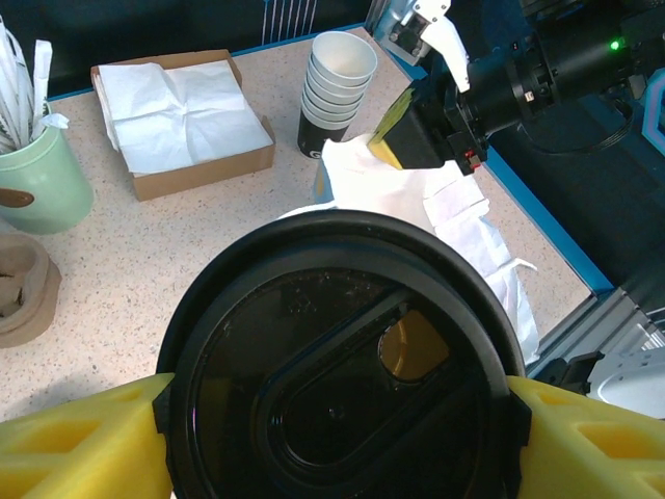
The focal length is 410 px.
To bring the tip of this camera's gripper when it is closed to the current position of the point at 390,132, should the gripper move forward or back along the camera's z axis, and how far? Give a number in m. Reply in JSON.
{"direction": "forward", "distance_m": 0.243}

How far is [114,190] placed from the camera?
0.57m

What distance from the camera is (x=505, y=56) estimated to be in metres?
0.29

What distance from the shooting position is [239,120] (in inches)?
24.57

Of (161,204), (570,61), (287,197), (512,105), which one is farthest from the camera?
(287,197)

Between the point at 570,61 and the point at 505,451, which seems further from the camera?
the point at 570,61

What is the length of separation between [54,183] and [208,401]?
0.48 m

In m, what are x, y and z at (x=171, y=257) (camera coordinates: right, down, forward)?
(-0.217, 0.011, 0.546)

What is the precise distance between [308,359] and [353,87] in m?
0.50

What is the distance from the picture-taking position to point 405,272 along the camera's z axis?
0.08 meters

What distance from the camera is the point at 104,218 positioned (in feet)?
1.79

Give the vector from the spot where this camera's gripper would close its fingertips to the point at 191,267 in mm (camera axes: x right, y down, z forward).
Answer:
(-192, -9, 453)

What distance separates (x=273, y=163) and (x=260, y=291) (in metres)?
0.59

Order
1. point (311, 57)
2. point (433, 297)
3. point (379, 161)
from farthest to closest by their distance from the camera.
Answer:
point (311, 57)
point (379, 161)
point (433, 297)

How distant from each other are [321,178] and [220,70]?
398 millimetres

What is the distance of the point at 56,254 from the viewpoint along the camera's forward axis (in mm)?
511

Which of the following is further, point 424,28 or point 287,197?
point 287,197

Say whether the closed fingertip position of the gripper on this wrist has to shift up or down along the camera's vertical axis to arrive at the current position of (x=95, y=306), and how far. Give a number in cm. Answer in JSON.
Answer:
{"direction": "down", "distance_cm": 3.6}

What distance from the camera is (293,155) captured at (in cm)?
67.1

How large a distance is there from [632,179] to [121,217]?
77.1cm

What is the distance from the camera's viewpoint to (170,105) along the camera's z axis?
598 mm

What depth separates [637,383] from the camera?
0.38 metres

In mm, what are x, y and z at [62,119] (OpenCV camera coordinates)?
(-261, -126, 388)

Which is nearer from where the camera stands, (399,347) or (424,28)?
(399,347)

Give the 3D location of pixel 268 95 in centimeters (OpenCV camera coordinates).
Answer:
(-11.3, -27.3, 71.7)

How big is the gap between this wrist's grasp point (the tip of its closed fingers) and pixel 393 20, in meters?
0.27

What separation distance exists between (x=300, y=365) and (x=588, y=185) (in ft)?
2.50
